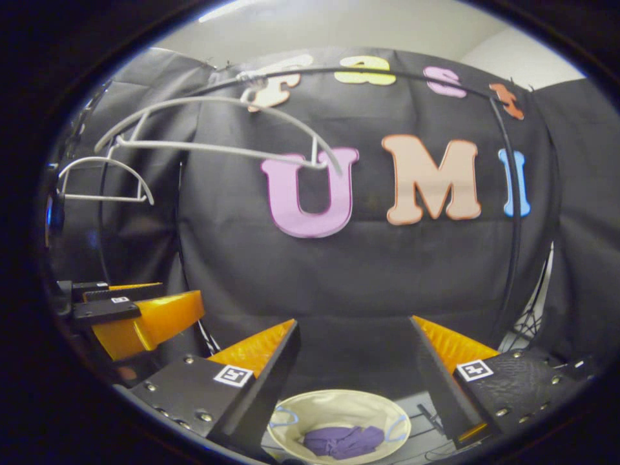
which farther the spot at (506, 285) vs the spot at (390, 305) ... The spot at (390, 305).
sensor-to-spot at (257, 120) distance ... 62.7 cm.
farther target (the spot at (294, 172), the spot at (420, 153)) ... The spot at (294, 172).
the spot at (378, 212) depth ... 59.9 cm.
estimated 3D distance, the spot at (378, 212) to the spot at (420, 153) ... 25.5 cm.
3D distance between the spot at (294, 172) and the spot at (390, 305) ... 59.0 cm.
